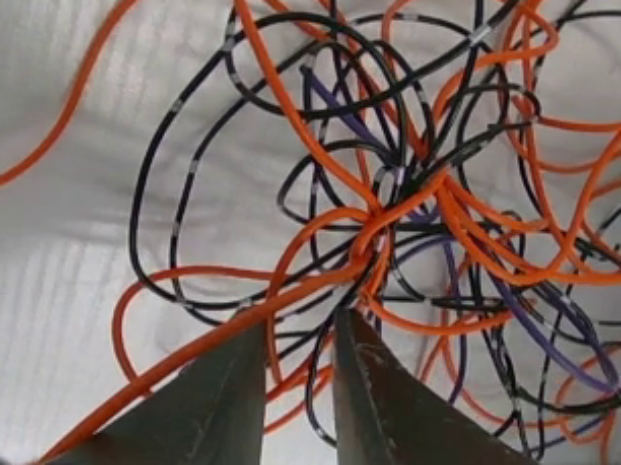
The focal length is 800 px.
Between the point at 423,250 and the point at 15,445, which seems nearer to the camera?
the point at 15,445

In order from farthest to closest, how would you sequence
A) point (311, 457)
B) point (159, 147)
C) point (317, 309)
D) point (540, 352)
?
1. point (540, 352)
2. point (311, 457)
3. point (317, 309)
4. point (159, 147)

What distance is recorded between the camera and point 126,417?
0.09m

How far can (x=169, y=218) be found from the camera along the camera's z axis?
0.17 meters

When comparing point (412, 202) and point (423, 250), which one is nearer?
point (412, 202)

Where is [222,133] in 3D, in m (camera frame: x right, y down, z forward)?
(-0.020, -0.021, 0.173)

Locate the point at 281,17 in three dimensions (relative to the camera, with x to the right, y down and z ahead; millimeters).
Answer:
(-7, -45, 166)

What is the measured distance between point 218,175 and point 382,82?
0.04 m

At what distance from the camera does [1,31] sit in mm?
145

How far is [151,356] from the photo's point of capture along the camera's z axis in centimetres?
18.6

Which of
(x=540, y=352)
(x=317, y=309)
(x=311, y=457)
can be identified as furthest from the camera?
(x=540, y=352)

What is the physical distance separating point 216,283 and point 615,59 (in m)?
0.12

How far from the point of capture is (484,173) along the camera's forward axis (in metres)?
0.21

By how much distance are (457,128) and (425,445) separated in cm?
12.2

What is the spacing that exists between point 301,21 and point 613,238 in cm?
12.8

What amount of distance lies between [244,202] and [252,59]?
0.106 ft

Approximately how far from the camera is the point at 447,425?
9.0 centimetres

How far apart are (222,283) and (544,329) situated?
10.8cm

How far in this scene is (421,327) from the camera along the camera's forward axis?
20.4 cm

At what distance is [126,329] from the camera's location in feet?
0.59

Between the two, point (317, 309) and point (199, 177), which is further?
point (317, 309)

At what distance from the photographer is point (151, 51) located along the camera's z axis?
6.28 inches

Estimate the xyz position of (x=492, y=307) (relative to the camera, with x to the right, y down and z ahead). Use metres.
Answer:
(0.049, 0.021, 0.222)
